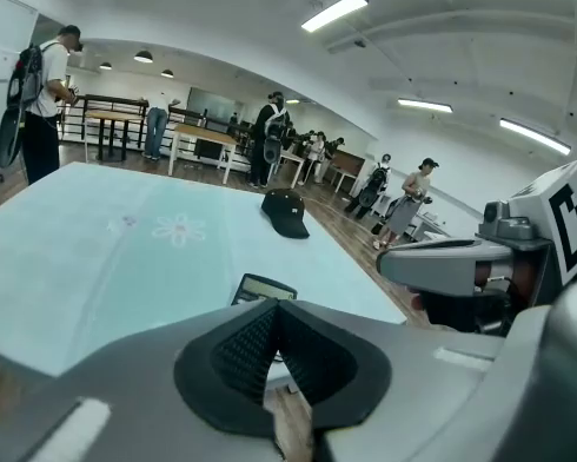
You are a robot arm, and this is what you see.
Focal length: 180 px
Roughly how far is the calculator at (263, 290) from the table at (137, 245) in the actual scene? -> Roughly 0.31 m.
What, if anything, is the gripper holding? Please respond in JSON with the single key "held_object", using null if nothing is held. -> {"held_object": null}
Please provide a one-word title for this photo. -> Workspace
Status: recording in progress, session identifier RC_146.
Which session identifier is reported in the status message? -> The identifier is RC_146.
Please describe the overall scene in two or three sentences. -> The photo shows a bright indoor room with white walls, ceiling lights and a wooden floor, seen from just behind a gripper. In the foreground is a table with a pale blue-green covering, on which a dark cap and a calculator rest. Several people, some wearing backpacks, stand among other tables in the background.
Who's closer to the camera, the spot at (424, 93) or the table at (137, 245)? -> That would be the table at (137, 245).
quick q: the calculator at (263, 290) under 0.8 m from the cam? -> yes
